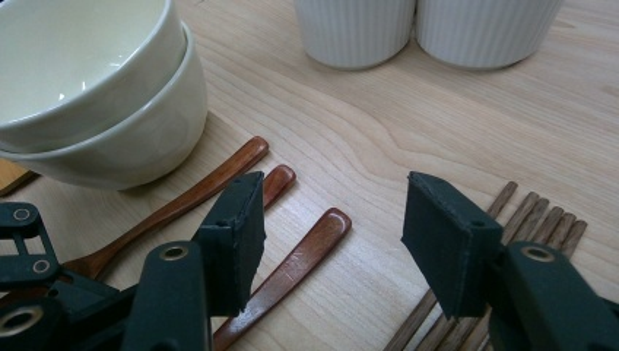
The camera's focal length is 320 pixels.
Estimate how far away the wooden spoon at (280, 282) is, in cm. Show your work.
True size ≈ 1.2 cm
Opposite edges: (271, 273), (289, 290)
Size in the image = √((289 − 271)² + (290 − 273)²) = 25 px
Depth = focal length × true size / size in the image = 320 × 1.2 / 25 = 15.4 cm
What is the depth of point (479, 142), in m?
0.182
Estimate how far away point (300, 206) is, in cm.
17.8
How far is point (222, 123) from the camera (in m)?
0.228
